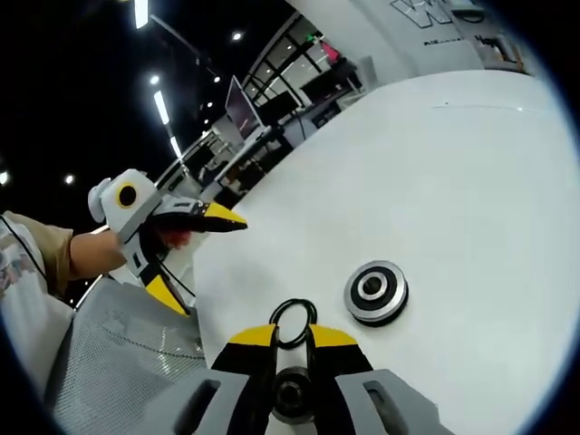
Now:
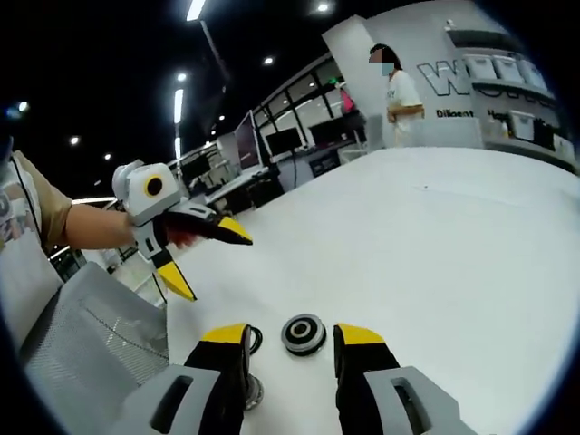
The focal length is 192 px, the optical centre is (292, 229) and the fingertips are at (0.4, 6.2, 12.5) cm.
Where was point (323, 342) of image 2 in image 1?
[407, 301]
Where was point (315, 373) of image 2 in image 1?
[401, 347]
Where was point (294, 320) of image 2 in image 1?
[361, 273]
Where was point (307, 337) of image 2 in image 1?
[385, 297]
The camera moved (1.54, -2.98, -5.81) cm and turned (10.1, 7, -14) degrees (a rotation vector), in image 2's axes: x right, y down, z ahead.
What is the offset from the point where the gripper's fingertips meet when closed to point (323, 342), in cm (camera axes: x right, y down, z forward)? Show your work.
Match in image 1: (407, 301)
Lens distortion: too large to triangulate
Depth ≈ 15.9 cm
Right of the camera ≈ 3.0 cm
Down from the camera ≈ 10.8 cm
Offset = (right, down, depth) − fingertips = (3.0, 10.8, 15.9) − (0.4, 6.2, 12.5) = (2.6, 4.6, 3.4) cm
Would the fingertips close on that exact spot? no
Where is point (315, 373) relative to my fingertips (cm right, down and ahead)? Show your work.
Match in image 1: (401, 347)
Lens distortion: too large to triangulate
Depth ≈ 13.4 cm
Right of the camera ≈ 2.1 cm
Down from the camera ≈ 12.7 cm
Offset = (right, down, depth) − fingertips = (2.1, 12.7, 13.4) − (0.4, 6.2, 12.5) = (1.7, 6.5, 0.9) cm
Would the fingertips close on that exact spot? no
